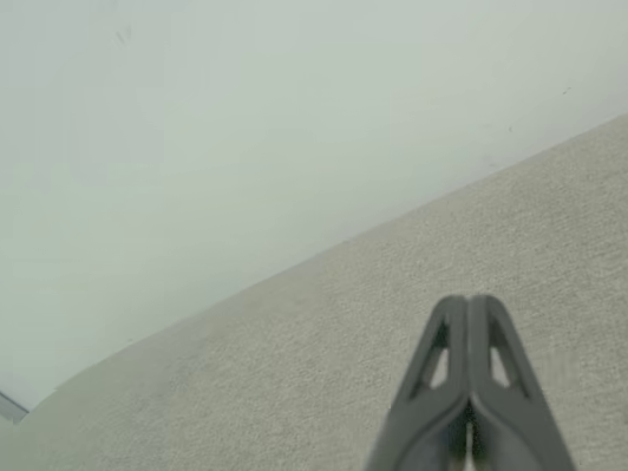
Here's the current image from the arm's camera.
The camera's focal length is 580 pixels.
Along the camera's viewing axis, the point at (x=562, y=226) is 33 centimeters out.
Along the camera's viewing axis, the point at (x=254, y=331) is 50 centimeters out.
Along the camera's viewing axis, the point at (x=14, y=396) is 117 centimeters out.
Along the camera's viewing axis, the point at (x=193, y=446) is 41 centimeters out.
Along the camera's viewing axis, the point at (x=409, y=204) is 70 centimeters out.
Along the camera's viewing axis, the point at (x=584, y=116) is 58 centimeters out.
